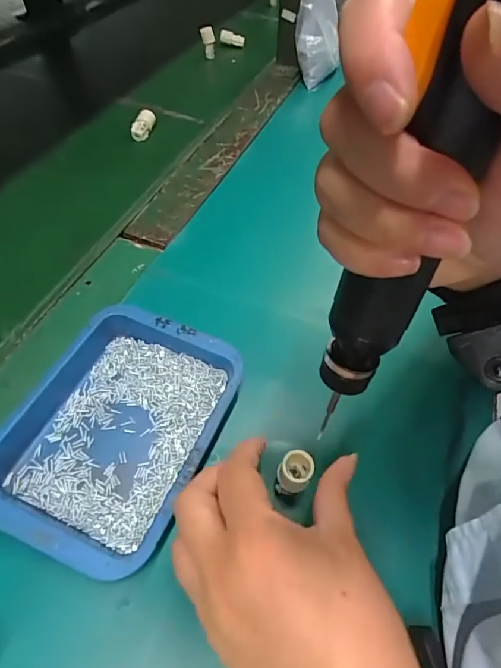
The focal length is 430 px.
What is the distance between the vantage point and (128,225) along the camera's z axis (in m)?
0.414

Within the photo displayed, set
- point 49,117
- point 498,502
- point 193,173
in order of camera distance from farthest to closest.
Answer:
point 49,117
point 193,173
point 498,502

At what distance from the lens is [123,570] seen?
23.4 centimetres

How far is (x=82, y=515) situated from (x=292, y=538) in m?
0.139

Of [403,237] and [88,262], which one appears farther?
[88,262]

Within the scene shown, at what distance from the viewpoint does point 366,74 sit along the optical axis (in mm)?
104

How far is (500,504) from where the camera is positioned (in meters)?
0.199

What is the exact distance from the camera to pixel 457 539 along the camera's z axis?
0.232 metres

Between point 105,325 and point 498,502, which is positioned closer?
point 498,502

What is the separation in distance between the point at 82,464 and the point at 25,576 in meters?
0.066

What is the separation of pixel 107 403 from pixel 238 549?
15.8 cm

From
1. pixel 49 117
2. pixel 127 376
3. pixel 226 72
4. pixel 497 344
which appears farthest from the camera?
pixel 226 72

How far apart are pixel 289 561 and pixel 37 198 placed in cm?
44.5

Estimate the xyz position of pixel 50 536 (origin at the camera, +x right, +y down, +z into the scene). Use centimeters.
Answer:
(-10.8, 10.8, 24.1)

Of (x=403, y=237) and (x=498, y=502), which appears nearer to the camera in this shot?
(x=403, y=237)

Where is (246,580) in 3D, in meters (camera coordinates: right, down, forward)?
(-0.001, 0.101, 0.180)

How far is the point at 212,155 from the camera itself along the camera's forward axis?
48.6 cm

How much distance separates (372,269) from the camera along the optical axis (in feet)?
0.476

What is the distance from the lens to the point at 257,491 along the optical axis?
0.207 meters

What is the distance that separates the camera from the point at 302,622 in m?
0.171

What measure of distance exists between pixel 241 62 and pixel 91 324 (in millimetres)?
623

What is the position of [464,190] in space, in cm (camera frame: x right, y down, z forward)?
(6.1, -4.1, 11.7)

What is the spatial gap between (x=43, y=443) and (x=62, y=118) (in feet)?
1.619
